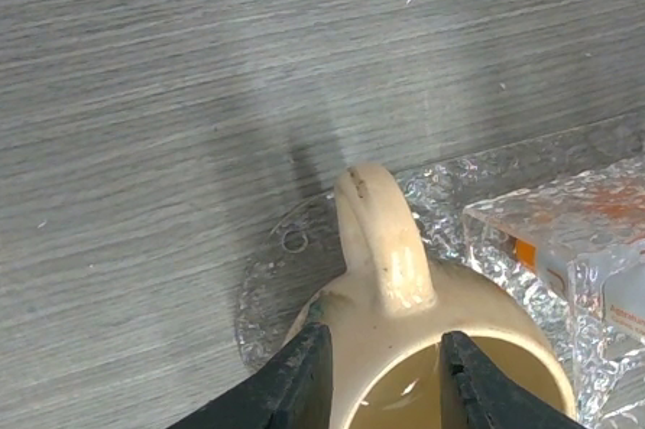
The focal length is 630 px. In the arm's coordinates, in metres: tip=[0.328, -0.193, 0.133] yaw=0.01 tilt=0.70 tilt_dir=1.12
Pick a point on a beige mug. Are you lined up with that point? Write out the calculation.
Beige mug: at (386, 244)
Going straight down, the gripper lands at: (285, 237)
Gap right in the picture ≈ 0.015 m
Gap up in the picture ≈ 0.013 m
Picture right, in the arm's axes = (cos(yaw), sin(yaw)) = (cos(0.01), sin(0.01)) = (1.000, 0.010)
Picture up, in the arm's axes = (-sin(yaw), cos(yaw)) = (-0.010, 1.000)
Move = gap right × picture right + gap up × picture up = 0.015 × (1.000, 0.010) + 0.013 × (-0.010, 1.000) = (0.015, 0.013) m
Target = tip + move = (0.328, -0.193) + (0.015, 0.013) = (0.343, -0.180) m
Length of the move = √(0.015² + 0.013²) = 0.01985 m
Lined up (within 0.02 m)? 0.01985 < 0.02, so yes
